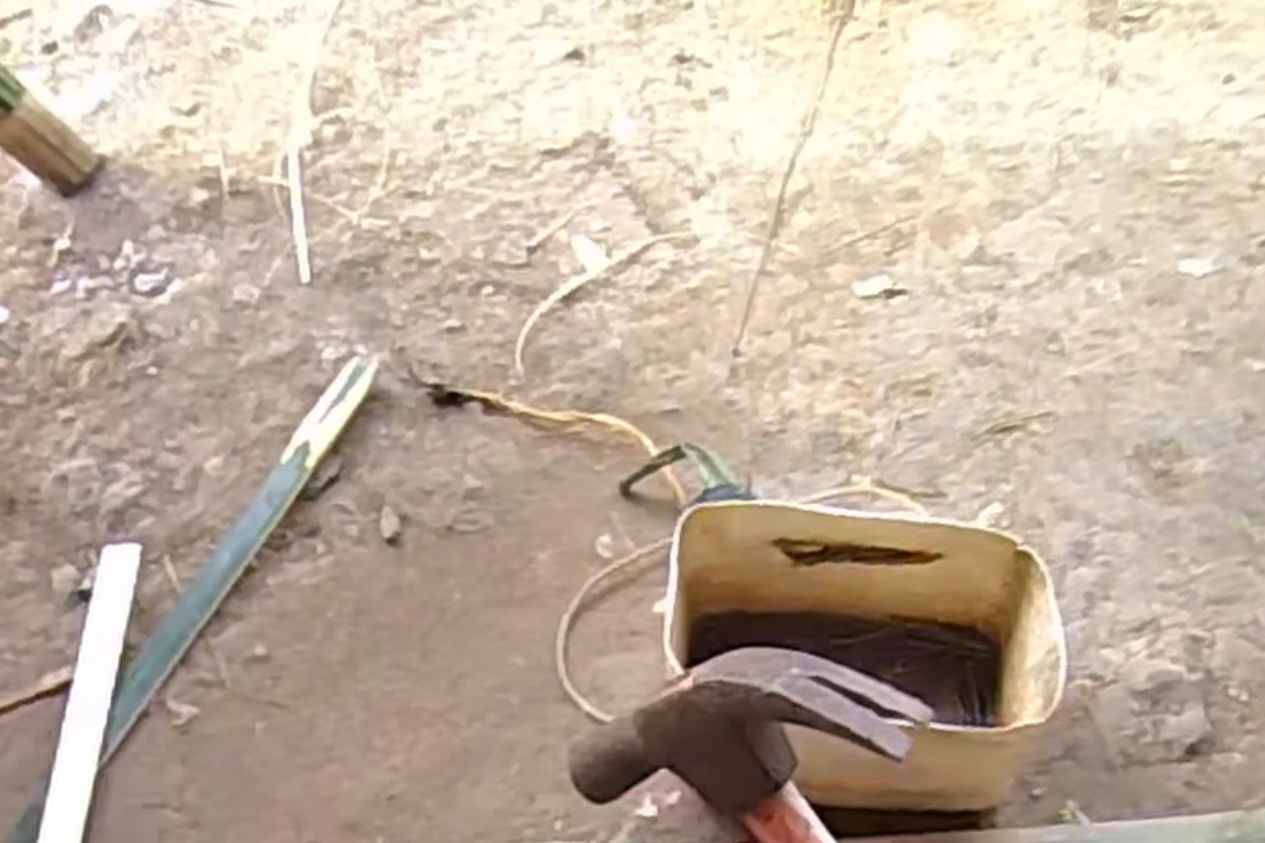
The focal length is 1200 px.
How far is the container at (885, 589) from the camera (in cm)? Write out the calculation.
Edges: (662, 653), (1066, 653)
Actual size ≈ 21.1 cm
Apparent size = 1066 - 662 = 404 px
Depth = focal length × actual size / apparent size = 1200 × 21.1 / 404 = 62.7 cm
